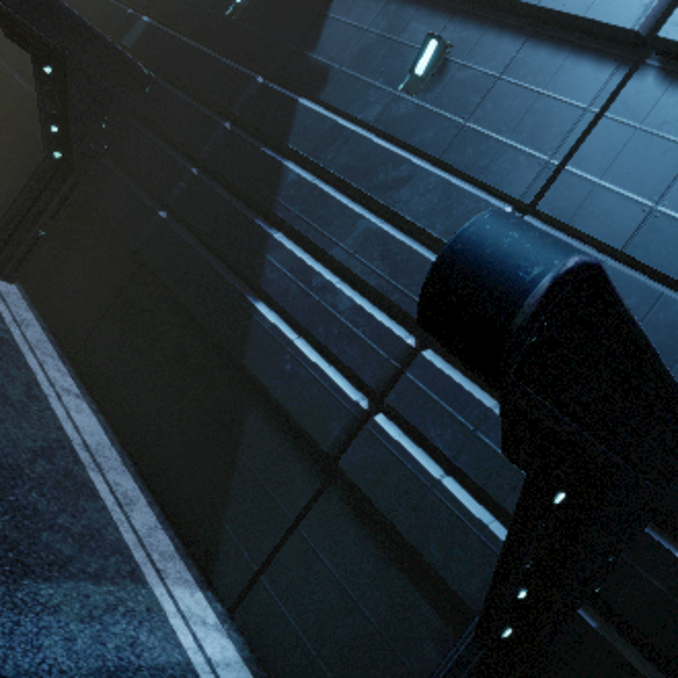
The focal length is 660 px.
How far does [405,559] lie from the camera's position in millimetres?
6858

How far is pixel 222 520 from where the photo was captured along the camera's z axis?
341 inches

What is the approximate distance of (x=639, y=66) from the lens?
7.21 meters

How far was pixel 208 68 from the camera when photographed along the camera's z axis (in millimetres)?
12567

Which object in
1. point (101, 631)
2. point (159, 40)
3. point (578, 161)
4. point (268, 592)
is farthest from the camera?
point (159, 40)

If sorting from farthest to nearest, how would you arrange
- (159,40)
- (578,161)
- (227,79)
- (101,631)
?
(159,40) > (227,79) > (578,161) > (101,631)

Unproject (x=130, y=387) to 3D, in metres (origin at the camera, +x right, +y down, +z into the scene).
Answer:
(-3.17, 0.78, 10.89)

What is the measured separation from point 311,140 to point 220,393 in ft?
12.9

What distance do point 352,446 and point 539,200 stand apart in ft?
11.9

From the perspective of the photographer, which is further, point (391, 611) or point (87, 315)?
point (87, 315)

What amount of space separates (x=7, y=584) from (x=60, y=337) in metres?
6.81

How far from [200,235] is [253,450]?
3.92m

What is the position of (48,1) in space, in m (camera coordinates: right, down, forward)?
(-4.74, -5.64, 12.03)

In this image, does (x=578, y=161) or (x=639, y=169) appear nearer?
(x=639, y=169)

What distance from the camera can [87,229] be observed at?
13556 millimetres

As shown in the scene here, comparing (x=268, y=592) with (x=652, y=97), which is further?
(x=268, y=592)

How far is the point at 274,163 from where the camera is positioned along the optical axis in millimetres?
10363

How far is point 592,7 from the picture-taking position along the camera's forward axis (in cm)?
767

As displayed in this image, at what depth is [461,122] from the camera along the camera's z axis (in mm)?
8600

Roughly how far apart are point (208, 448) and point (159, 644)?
9.31ft

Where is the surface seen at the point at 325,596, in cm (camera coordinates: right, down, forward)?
(-10, 287, 731)

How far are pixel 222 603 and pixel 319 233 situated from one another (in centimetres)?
492

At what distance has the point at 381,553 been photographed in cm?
707
